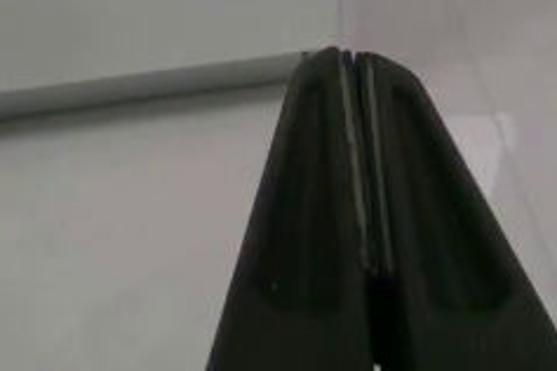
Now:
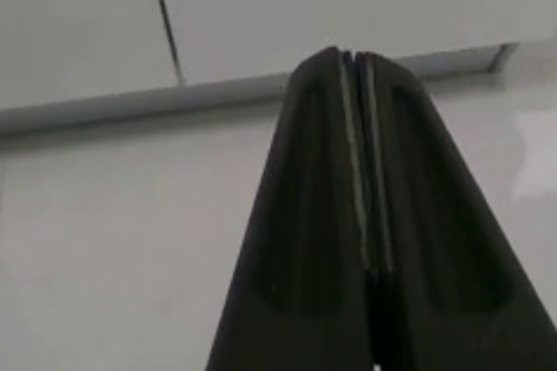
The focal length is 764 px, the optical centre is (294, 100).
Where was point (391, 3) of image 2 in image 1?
[167, 10]
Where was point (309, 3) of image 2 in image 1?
[80, 10]
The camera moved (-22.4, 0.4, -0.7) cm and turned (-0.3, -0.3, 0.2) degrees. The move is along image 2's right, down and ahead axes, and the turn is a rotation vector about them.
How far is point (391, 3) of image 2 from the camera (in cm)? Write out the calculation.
In image 1: (167, 10)
Lens distortion: small
With the camera's turn undone = (167, 10) rotated by (0.3, 0.3, -0.2) degrees = (171, 6)
Parallax in x = 171 - 391 = -220 px
Pixels from centre = 171 - 294 = -123 px
Depth = (focal length × move right - pixels from centre × move ahead) / parallax = (764 × (-22.4) - (-123) × (-0.7)) / (-220) = (-17113.6 - 86.1) / (-220) = -17199.7 / (-220) = 78.2 cm
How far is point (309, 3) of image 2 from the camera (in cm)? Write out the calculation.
In image 1: (80, 10)
Lens distortion: small
With the camera's turn undone = (80, 10) rotated by (0.3, 0.3, -0.2) degrees = (84, 7)
Parallax in x = 84 - 309 = -225 px
Pixels from centre = 84 - 294 = -210 px
Depth = (focal length × move right - pixels from centre × move ahead) / parallax = (764 × (-22.4) - (-210) × (-0.7)) / (-225) = (-17113.6 - 147) / (-225) = -17260.6 / (-225) = 76.7 cm
